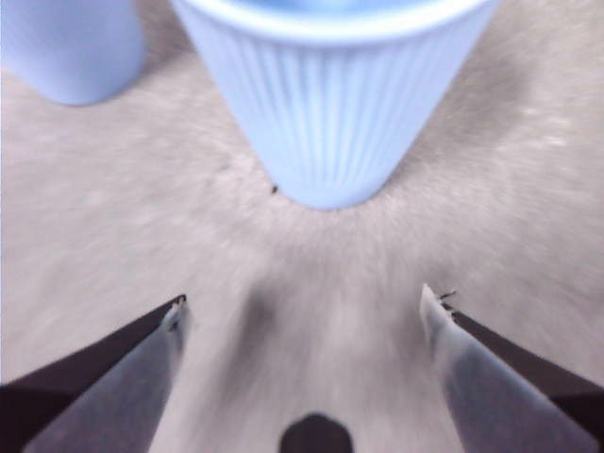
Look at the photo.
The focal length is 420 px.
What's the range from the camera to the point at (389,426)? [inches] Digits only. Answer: 6
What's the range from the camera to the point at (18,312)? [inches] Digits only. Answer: 6
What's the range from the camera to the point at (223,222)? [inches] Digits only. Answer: 7
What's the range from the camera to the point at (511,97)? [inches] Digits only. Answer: 7
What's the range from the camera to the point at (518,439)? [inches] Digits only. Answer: 3
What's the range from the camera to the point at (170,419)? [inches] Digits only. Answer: 6
